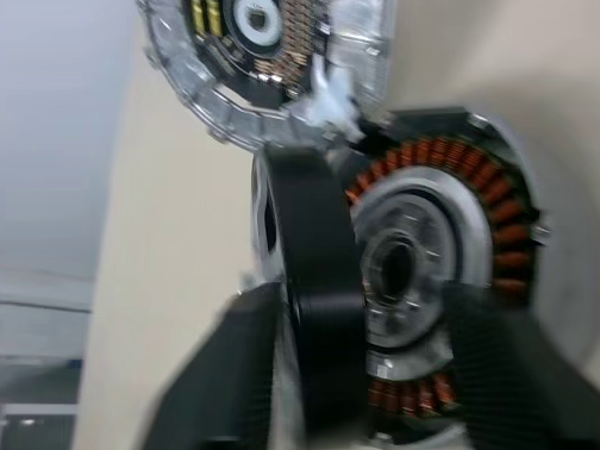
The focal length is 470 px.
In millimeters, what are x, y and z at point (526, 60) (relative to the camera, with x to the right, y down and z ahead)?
(64, -46, 133)

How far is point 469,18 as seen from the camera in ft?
0.504

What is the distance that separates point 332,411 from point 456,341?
0.027 metres

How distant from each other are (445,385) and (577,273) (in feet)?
0.127

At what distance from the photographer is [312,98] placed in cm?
15.2

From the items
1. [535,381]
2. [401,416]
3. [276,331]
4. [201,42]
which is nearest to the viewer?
[535,381]

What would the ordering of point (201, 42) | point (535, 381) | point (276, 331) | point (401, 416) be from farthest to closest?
point (201, 42) → point (401, 416) → point (276, 331) → point (535, 381)

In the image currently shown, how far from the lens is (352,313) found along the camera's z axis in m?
0.087

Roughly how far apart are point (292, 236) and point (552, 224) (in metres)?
0.056

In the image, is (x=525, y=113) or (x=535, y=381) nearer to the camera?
(x=535, y=381)

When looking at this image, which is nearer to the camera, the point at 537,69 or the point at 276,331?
the point at 276,331

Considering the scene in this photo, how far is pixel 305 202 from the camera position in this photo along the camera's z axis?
9.7 cm

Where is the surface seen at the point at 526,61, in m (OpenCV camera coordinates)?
(0.064, -0.046, 0.132)

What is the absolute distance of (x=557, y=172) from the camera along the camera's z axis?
108mm

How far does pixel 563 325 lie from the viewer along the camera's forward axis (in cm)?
10.0

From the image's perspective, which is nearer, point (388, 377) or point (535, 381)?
point (535, 381)

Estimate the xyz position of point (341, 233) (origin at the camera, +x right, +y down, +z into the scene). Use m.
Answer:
(0.008, 0.002, 0.093)

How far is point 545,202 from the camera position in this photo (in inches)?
3.92

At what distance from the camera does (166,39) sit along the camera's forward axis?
166 millimetres

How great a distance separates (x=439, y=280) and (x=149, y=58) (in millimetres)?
128

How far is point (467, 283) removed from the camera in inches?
4.36

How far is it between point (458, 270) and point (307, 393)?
50 millimetres
